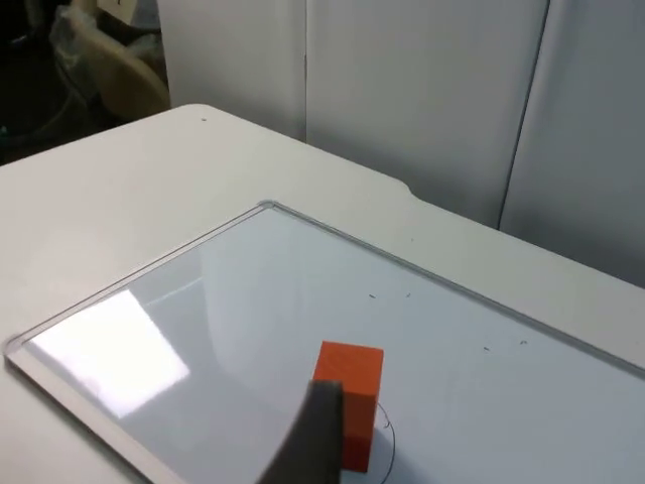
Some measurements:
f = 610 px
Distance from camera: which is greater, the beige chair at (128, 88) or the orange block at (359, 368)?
The beige chair

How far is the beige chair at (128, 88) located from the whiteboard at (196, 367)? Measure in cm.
159.4 cm

